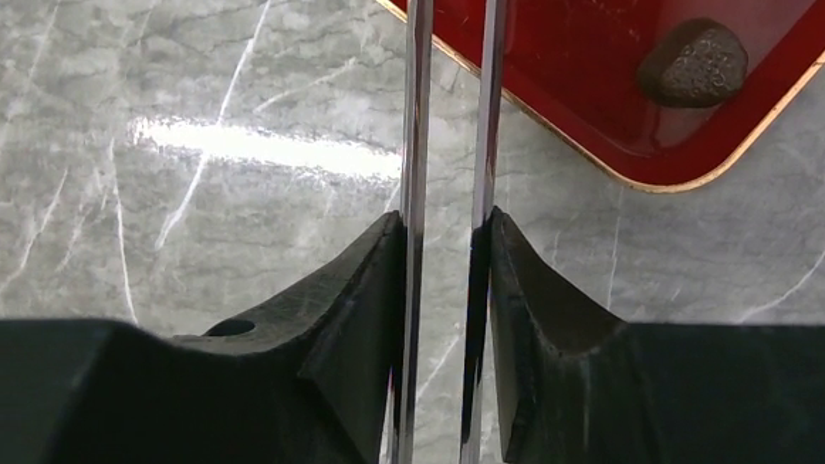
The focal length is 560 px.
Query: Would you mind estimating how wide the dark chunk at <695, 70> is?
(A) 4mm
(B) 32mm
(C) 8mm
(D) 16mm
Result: B
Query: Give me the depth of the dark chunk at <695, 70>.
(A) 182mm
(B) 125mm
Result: A
